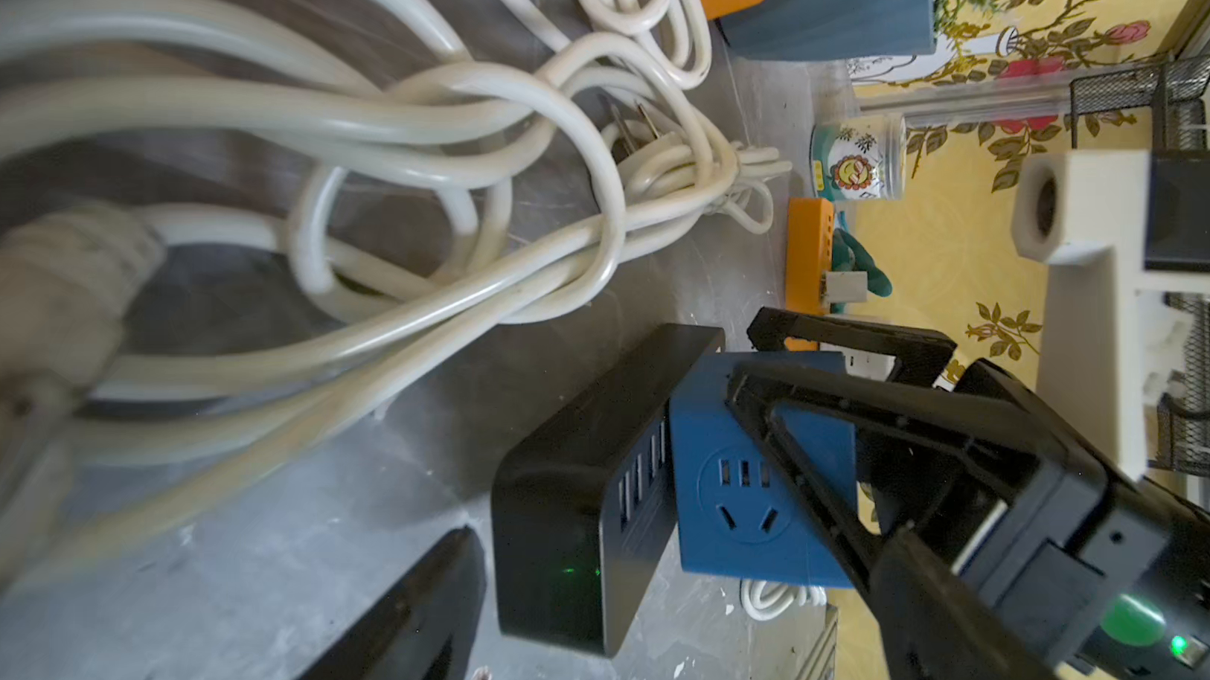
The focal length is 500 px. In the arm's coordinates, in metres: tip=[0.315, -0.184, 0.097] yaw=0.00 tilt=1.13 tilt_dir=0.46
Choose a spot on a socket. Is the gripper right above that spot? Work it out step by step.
Socket: at (564, 524)
Going straight down, the gripper lands at: (383, 463)
Error right in the picture ~ 0.013 m
Error up in the picture ~ -0.009 m
Picture right, in the arm's axes = (cos(yaw), sin(yaw)) = (cos(0.00), sin(0.00)) = (1.000, 0.000)
Picture up, in the arm's axes = (-sin(yaw), cos(yaw)) = (0.000, 1.000)
Move = error right * picture right + error up * picture up = 0.013 * (1.000, 0.000) + (-0.009) * (0.000, 1.000) = (0.013, -0.009) m
Goal = tip + move = (0.315, -0.184) + (0.013, -0.009) = (0.328, -0.193) m
Distance to move = sqrt(0.013**2 + (-0.009)**2) = 0.016 m
Lined up (within 0.02 m)? 0.016 < 0.02, so yes
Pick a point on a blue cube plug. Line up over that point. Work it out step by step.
Blue cube plug: at (757, 485)
Going straight down, the gripper lands at: (383, 463)
Error right in the picture ~ 0.060 m
Error up in the picture ~ -0.012 m
Picture right, in the arm's axes = (cos(yaw), sin(yaw)) = (cos(0.00), sin(0.00)) = (1.000, 0.000)
Picture up, in the arm's axes = (-sin(yaw), cos(yaw)) = (0.000, 1.000)
Move = error right * picture right + error up * picture up = 0.060 * (1.000, 0.000) + (-0.012) * (0.000, 1.000) = (0.060, -0.012) m
Goal = tip + move = (0.315, -0.184) + (0.060, -0.012) = (0.375, -0.196) m
Distance to move = sqrt(0.060**2 + (-0.012)**2) = 0.061 m
Lined up before the move (within 0.02 m)? 0.061 >= 0.02, so no
